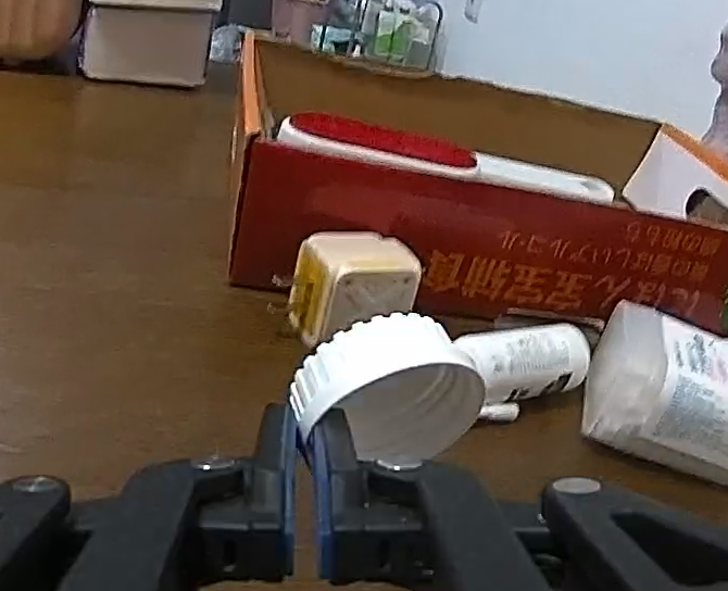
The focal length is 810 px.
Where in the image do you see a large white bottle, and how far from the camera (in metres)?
(687, 395), 0.289 metres

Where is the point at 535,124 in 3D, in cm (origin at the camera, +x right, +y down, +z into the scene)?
(12.6, -12.3, 57.6)

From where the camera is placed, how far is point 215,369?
0.996 ft

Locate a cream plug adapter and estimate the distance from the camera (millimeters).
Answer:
[353, 287], 318 millimeters

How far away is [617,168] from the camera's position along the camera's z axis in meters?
0.60

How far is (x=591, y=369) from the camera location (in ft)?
1.09

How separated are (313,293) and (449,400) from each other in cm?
17.5

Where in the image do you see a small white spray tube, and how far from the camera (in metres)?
(529, 355), 0.311 metres

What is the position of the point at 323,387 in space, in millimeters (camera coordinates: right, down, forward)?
(-7, 17, 147)

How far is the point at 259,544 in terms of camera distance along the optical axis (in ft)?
0.32

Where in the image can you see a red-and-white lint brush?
[421,162]

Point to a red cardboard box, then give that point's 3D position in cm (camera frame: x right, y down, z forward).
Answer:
[529,263], at (7.7, -1.4, 37.3)

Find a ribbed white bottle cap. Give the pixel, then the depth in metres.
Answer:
(386, 388), 0.147 metres

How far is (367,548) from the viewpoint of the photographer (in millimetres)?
98

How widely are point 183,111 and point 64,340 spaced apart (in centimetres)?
31.5

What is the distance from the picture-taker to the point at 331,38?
2.39 meters

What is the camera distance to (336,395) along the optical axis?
14.5cm

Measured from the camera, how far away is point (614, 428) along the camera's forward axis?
0.30 m

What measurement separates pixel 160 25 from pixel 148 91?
0.172 ft

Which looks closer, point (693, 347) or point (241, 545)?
point (241, 545)

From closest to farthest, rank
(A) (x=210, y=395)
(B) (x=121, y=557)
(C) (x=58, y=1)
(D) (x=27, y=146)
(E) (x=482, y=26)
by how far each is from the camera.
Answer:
1. (B) (x=121, y=557)
2. (A) (x=210, y=395)
3. (D) (x=27, y=146)
4. (C) (x=58, y=1)
5. (E) (x=482, y=26)

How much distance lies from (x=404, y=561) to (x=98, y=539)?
38 millimetres

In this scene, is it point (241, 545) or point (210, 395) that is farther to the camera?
point (210, 395)
